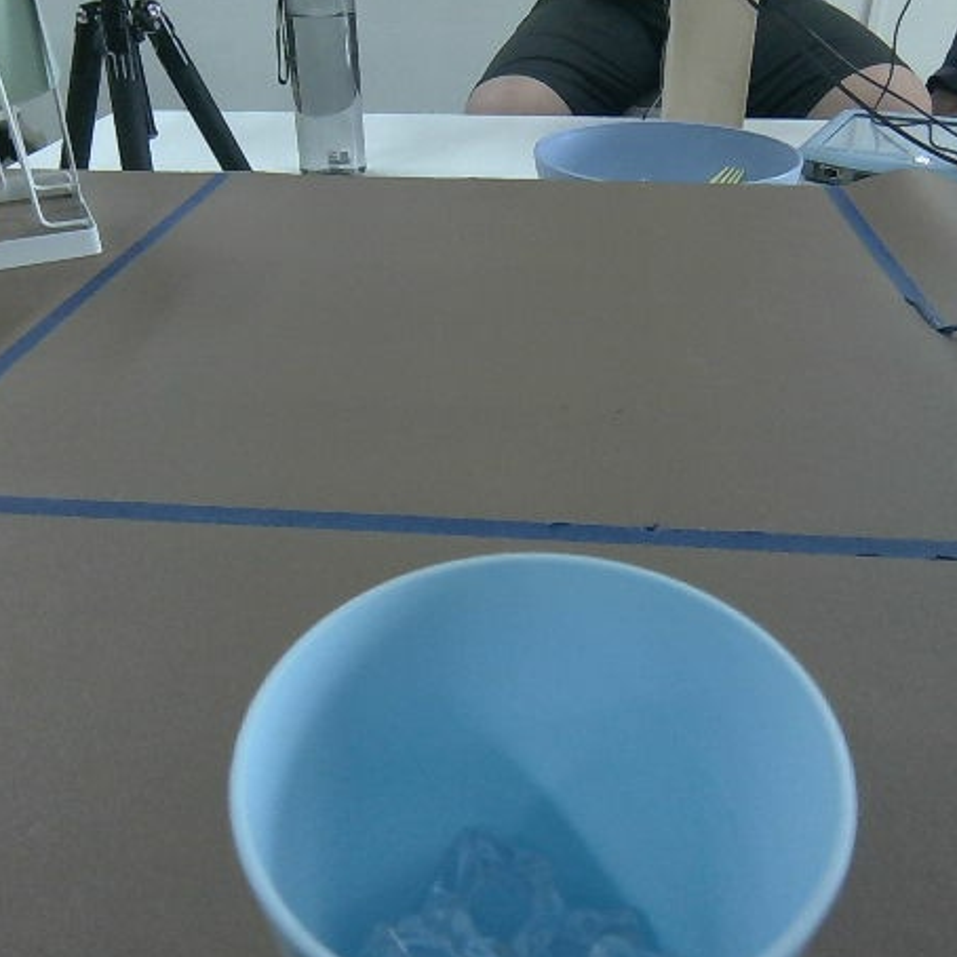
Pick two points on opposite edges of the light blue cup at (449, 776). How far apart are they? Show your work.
Actual span ≈ 7.7 cm
Opposite edges: (230, 776), (852, 776)
Apparent span = 852 - 230 = 622 px
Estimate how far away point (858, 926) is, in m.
0.199
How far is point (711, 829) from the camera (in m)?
0.153
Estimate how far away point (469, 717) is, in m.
0.163
